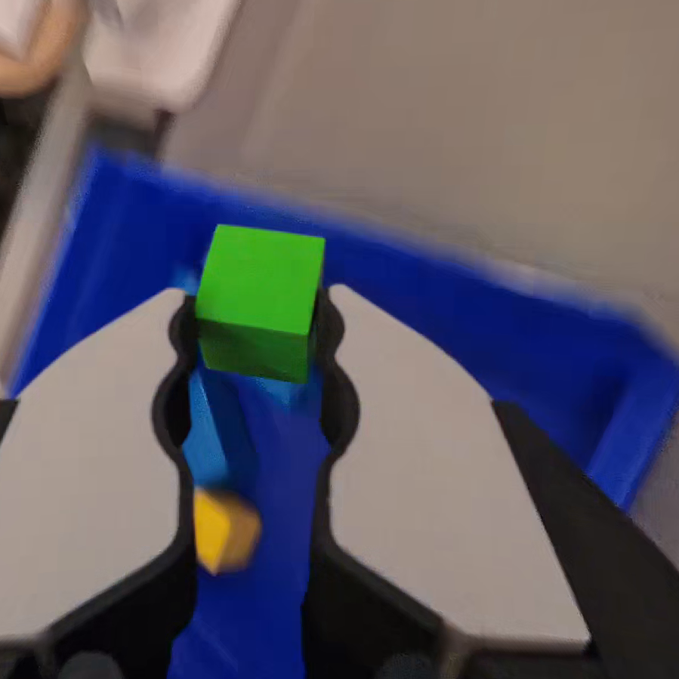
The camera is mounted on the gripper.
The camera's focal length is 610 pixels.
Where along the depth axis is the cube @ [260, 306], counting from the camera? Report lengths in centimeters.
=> Approx. 12.4 cm
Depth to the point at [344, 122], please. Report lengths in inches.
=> Approx. 14.5 in
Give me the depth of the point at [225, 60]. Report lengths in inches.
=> Approx. 16.9 in
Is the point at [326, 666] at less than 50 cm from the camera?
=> Yes
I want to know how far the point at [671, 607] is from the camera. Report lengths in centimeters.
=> Approx. 7.0 cm
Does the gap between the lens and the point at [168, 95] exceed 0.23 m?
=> Yes
